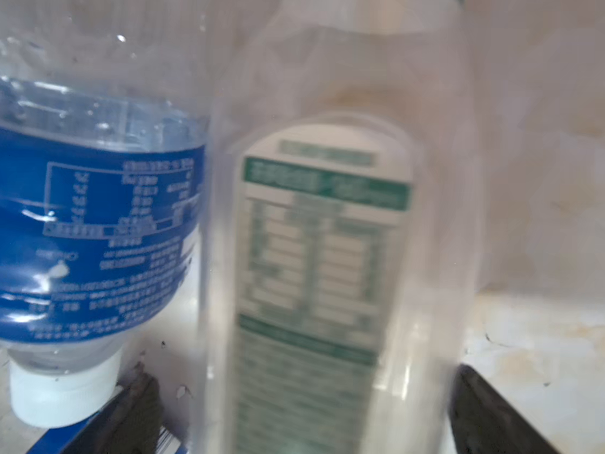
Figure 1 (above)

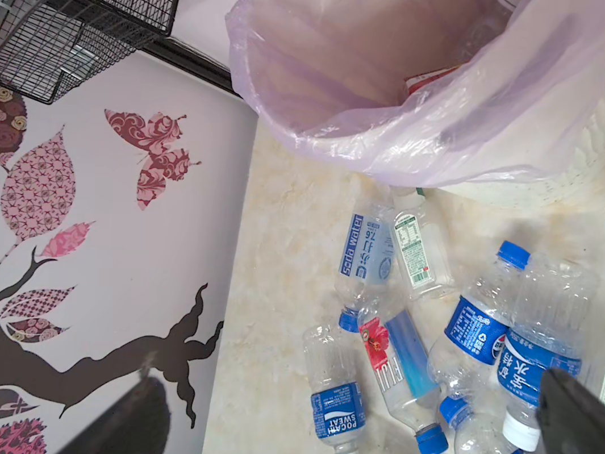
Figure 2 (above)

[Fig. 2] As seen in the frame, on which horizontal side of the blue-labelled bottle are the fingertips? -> Left
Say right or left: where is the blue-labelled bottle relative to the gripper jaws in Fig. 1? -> Left
